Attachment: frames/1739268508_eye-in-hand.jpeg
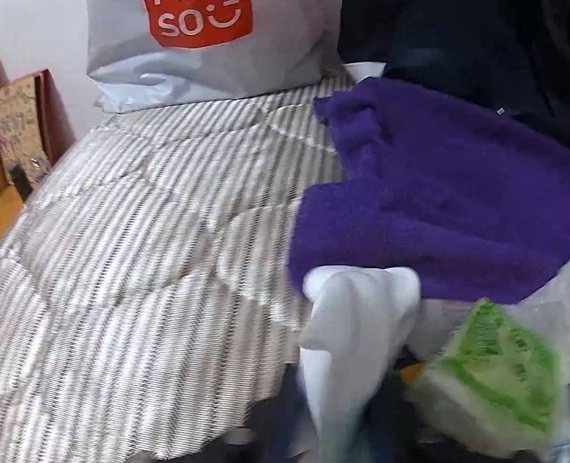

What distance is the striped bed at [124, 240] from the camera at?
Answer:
~176 mm
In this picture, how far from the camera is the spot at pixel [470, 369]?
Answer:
~91 mm
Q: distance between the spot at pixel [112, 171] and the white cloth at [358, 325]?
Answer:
~215 mm
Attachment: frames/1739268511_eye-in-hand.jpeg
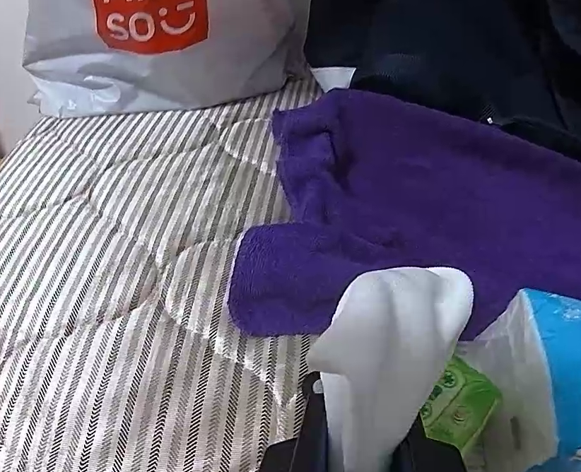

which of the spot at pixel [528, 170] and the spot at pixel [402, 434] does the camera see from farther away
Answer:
the spot at pixel [528, 170]
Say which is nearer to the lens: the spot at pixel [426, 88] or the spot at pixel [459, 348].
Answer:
the spot at pixel [459, 348]
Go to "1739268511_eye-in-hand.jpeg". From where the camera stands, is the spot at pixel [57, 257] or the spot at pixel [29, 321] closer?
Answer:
the spot at pixel [29, 321]
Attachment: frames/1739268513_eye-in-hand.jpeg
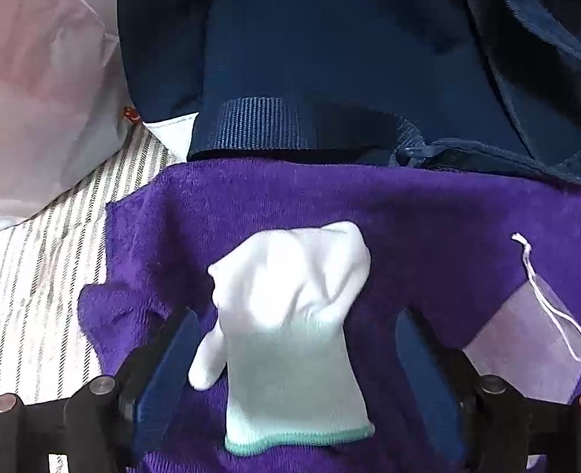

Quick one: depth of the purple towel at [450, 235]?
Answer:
~220 mm
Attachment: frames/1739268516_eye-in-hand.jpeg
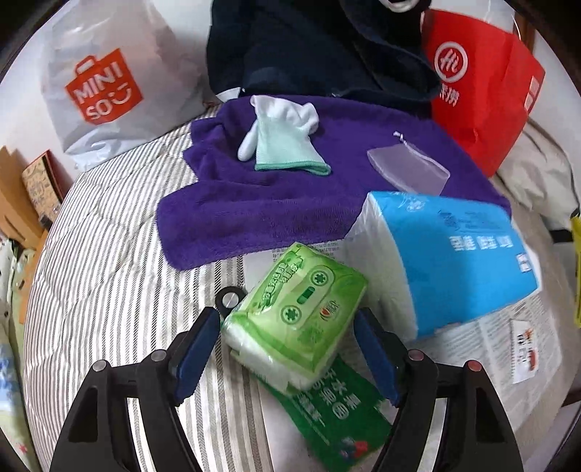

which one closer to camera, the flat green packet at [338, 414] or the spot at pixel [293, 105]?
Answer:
the flat green packet at [338, 414]
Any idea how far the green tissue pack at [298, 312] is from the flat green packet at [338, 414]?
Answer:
~68 mm
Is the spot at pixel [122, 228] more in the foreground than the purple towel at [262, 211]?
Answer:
no
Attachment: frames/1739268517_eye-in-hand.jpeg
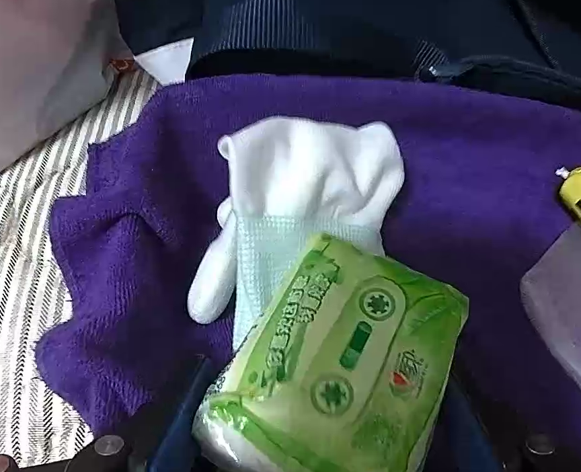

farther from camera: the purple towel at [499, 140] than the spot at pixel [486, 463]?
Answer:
yes
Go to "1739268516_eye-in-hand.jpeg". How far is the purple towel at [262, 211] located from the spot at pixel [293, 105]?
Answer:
~152 mm
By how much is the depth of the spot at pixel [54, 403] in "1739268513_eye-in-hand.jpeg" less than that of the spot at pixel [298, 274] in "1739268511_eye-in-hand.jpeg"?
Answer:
132 mm
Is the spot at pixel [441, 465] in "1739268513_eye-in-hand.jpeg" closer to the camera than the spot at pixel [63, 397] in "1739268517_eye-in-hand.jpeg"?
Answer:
no
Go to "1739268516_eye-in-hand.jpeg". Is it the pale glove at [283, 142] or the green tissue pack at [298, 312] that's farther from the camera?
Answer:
the pale glove
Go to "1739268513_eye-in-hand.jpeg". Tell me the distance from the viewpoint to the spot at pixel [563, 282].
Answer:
~210 mm
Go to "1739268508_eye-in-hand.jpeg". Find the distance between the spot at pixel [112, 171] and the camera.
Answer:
~224 mm
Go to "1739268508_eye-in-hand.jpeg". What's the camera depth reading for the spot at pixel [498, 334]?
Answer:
~104 mm
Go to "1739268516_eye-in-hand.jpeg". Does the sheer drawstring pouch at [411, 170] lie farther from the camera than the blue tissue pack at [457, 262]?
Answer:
yes
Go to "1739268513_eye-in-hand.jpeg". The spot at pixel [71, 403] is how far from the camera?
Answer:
~68 mm
